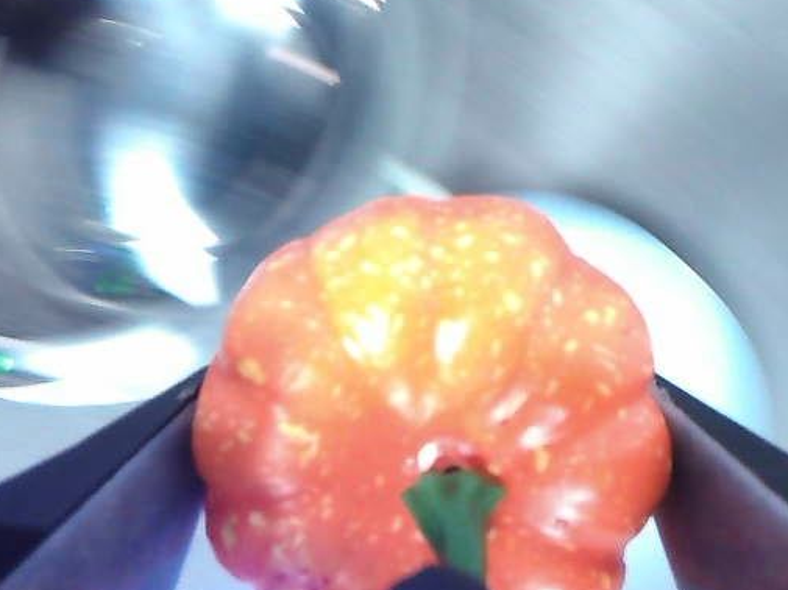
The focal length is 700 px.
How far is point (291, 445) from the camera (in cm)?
9.0
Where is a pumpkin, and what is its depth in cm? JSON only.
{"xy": [433, 392], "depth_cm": 8.8}
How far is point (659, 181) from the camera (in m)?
0.37
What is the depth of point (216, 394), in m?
0.10
